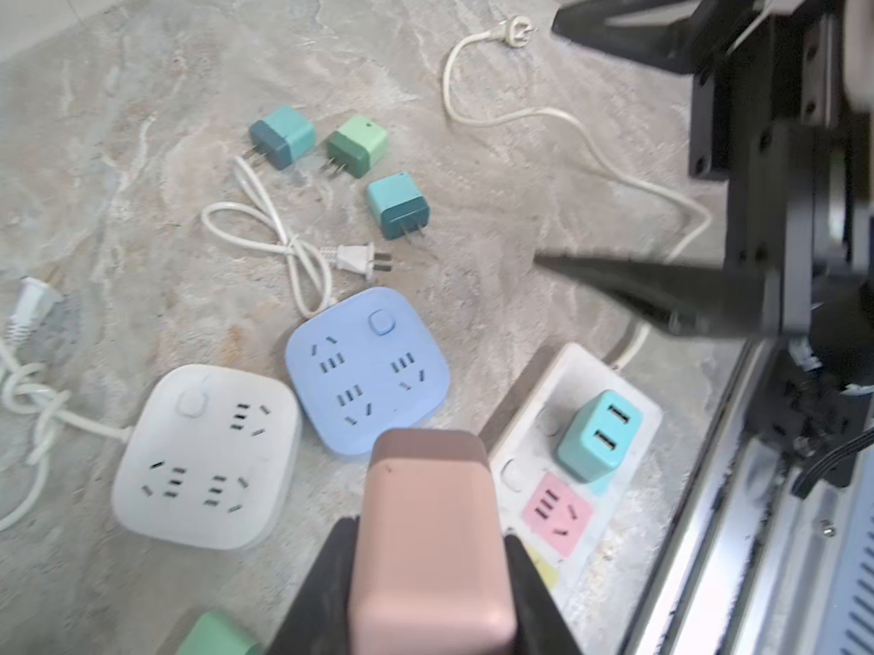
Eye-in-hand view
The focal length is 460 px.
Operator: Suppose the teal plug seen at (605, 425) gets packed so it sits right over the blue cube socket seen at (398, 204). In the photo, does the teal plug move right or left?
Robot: left
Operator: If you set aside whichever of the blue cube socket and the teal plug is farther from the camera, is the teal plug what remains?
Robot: yes
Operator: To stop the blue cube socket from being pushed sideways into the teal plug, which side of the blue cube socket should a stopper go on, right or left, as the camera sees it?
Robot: right
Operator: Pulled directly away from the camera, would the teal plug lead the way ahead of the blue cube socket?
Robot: no
